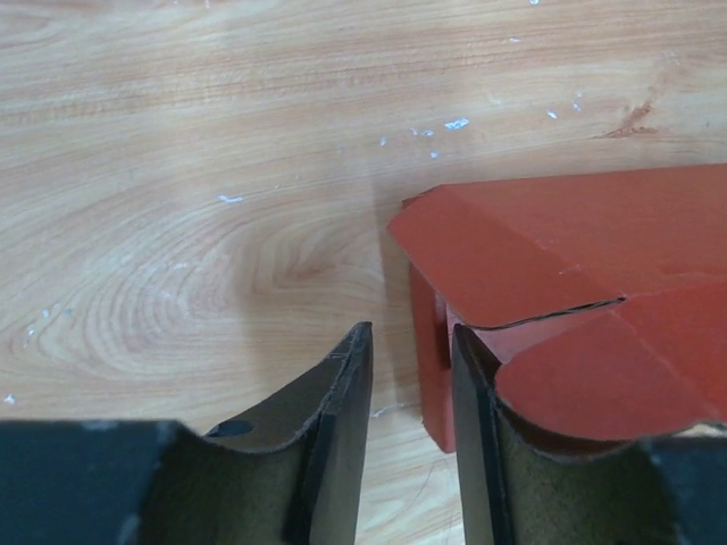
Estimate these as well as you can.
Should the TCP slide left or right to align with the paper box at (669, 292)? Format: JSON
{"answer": "right"}
